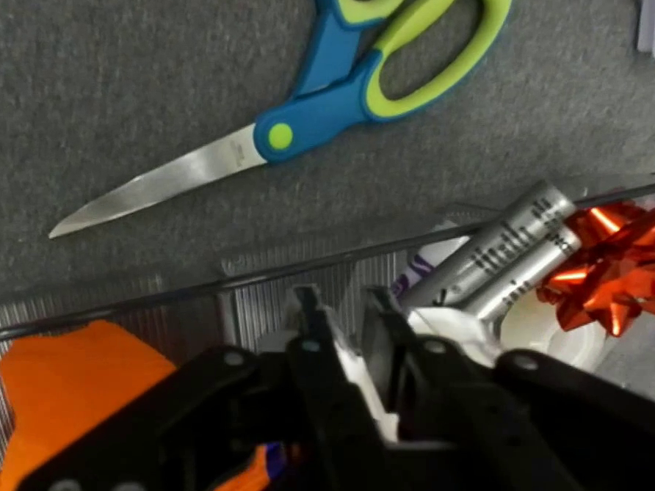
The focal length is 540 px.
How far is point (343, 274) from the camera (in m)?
0.24
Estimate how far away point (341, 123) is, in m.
0.21
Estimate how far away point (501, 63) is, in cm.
24.1
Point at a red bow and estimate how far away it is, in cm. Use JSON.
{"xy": [624, 265], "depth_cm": 20.9}
